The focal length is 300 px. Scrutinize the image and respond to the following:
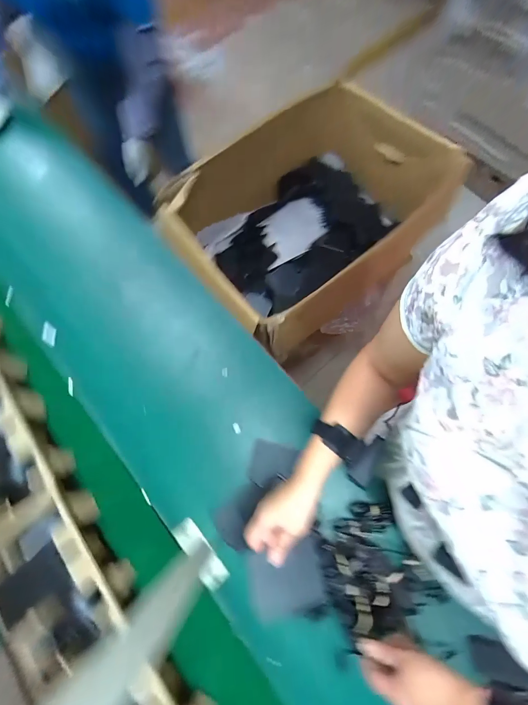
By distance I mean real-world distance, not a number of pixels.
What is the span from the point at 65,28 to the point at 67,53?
0.142 metres

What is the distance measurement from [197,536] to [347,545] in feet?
0.839

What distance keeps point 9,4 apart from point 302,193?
884mm

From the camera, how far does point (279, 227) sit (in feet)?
3.286

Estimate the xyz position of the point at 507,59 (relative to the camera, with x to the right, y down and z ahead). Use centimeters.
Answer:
(98.3, -118.6, 122.6)

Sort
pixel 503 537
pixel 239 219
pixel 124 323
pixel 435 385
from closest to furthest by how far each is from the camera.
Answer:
pixel 503 537, pixel 435 385, pixel 124 323, pixel 239 219

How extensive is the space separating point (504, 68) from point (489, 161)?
0.360 metres

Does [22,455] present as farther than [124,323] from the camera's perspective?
No

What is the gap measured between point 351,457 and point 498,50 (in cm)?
176.5

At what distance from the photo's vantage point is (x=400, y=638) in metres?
0.434

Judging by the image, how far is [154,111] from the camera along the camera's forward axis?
1076 mm

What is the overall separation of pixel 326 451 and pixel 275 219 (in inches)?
32.83

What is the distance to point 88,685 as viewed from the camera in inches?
15.49

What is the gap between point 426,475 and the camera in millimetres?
254

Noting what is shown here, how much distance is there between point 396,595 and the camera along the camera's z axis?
0.463 m

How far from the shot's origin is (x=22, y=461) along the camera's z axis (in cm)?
49.0

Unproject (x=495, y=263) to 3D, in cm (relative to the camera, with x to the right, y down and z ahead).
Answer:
(15.6, -6.0, 20.4)

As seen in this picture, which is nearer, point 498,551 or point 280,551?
point 498,551

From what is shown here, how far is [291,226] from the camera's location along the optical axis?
1.007m

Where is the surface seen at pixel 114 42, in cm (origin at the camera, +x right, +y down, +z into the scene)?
(-36.3, -75.3, 73.7)

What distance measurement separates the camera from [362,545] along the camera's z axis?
0.498 meters

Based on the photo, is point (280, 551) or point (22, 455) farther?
point (22, 455)

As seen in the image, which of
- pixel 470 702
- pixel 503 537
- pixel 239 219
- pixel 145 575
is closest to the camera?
pixel 503 537
